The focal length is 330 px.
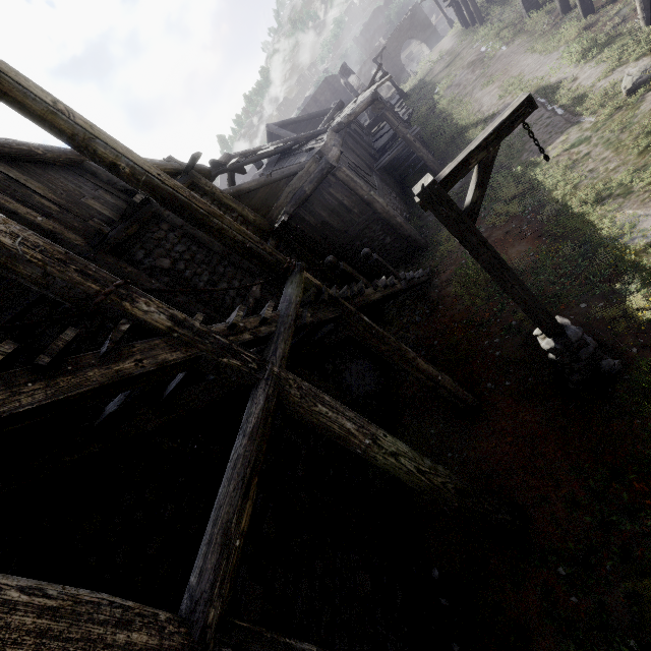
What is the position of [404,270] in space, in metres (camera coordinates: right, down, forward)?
(3.17, -2.23, 13.08)

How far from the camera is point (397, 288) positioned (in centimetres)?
829

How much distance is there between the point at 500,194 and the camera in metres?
11.0

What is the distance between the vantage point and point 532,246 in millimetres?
8891

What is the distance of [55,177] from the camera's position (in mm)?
6188

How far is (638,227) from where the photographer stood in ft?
22.2

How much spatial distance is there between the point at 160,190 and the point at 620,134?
1132cm

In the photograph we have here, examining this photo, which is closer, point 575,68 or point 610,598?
point 610,598

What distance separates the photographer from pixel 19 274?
106 inches

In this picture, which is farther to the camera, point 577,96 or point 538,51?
point 538,51

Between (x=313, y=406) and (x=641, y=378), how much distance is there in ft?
17.1

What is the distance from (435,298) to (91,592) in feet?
33.3

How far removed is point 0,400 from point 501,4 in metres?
35.8

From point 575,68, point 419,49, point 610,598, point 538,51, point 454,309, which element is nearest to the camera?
point 610,598

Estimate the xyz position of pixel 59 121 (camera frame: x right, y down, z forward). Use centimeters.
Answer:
(-325, -250, 398)

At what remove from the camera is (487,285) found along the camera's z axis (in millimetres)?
9352

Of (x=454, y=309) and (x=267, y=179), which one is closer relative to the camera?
(x=454, y=309)

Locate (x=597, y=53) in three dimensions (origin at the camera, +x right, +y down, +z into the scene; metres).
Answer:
(9.59, -9.59, 11.48)

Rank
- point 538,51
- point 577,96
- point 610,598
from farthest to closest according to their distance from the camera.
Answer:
point 538,51
point 577,96
point 610,598

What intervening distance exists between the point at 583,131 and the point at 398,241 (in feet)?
20.8

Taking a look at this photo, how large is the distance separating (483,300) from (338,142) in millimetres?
9738

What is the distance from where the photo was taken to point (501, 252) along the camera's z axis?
9695 mm

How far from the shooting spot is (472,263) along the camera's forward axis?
31.3ft
